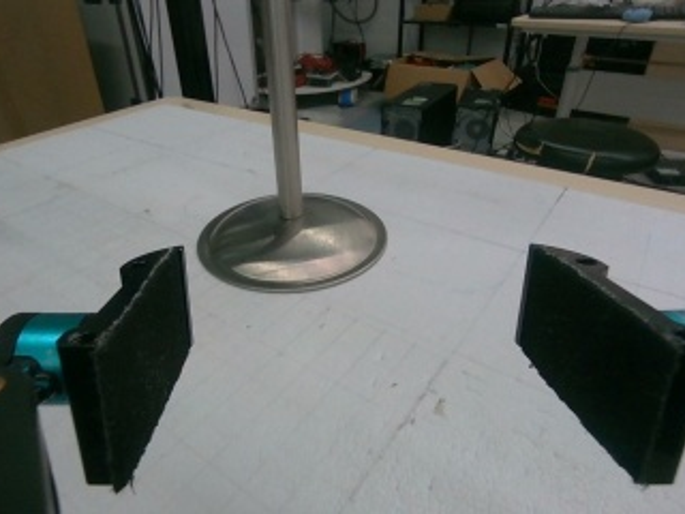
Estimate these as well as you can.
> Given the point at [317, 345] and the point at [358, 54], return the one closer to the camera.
the point at [317, 345]
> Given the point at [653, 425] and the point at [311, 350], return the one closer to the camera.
the point at [653, 425]
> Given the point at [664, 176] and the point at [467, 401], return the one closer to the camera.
the point at [467, 401]
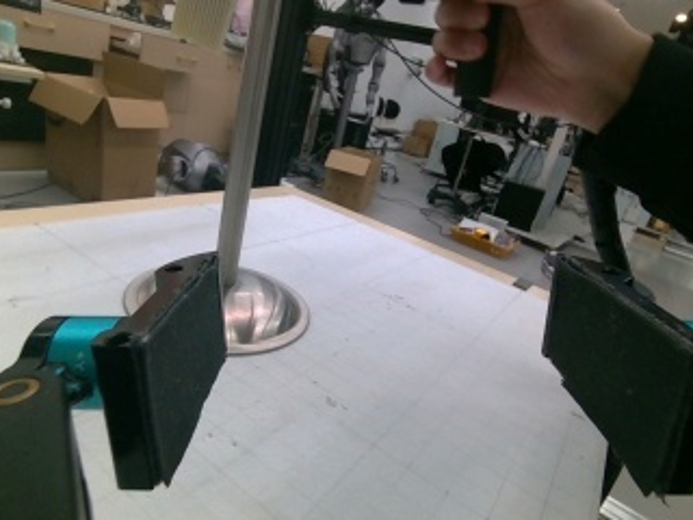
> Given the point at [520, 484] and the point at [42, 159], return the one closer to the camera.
the point at [520, 484]
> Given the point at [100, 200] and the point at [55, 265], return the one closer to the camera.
the point at [55, 265]
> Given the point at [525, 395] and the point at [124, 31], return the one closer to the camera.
the point at [525, 395]
